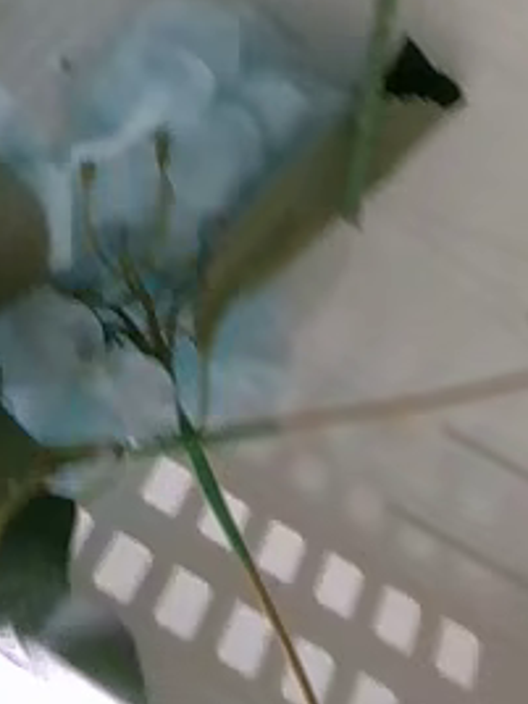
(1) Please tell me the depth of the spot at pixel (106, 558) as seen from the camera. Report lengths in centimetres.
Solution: 39.2 cm
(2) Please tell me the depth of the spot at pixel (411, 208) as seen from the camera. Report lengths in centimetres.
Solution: 33.6 cm
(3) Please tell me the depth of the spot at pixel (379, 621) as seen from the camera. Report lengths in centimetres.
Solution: 41.8 cm
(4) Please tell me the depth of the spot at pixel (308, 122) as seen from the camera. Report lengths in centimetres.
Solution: 29.9 cm
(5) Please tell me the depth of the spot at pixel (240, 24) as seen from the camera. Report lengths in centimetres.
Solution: 30.4 cm
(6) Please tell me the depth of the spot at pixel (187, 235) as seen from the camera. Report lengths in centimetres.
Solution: 30.8 cm
